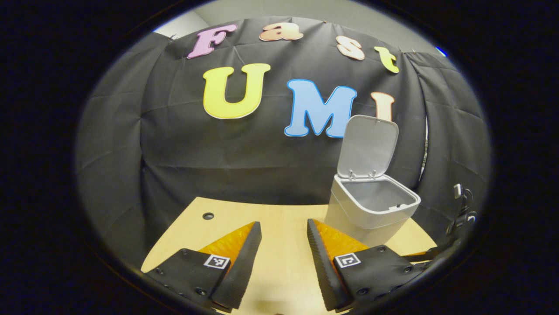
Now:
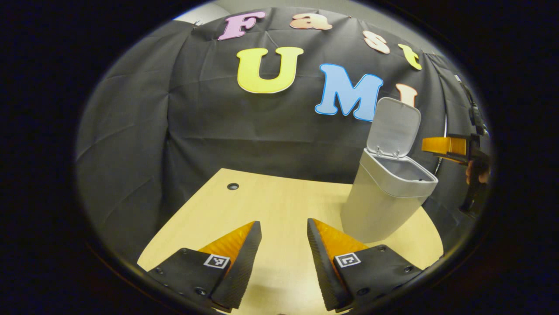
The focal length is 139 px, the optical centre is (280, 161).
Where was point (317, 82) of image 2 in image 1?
[285, 101]
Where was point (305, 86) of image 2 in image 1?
[273, 107]
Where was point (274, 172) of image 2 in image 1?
[249, 199]
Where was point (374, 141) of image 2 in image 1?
[346, 165]
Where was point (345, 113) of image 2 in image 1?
[317, 132]
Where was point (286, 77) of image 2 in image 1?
[252, 99]
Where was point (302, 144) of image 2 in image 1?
[274, 168]
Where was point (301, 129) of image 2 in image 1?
[271, 153]
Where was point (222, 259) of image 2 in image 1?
on the gripper
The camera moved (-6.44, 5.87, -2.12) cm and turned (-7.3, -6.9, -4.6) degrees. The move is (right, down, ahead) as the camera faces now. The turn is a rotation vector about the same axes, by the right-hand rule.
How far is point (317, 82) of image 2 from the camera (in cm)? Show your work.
Match in image 1: (285, 101)
Lens distortion: too large to triangulate
Estimated depth ≈ 59.0 cm
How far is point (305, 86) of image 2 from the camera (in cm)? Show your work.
Match in image 1: (273, 107)
Lens distortion: too large to triangulate
Estimated depth ≈ 60.8 cm
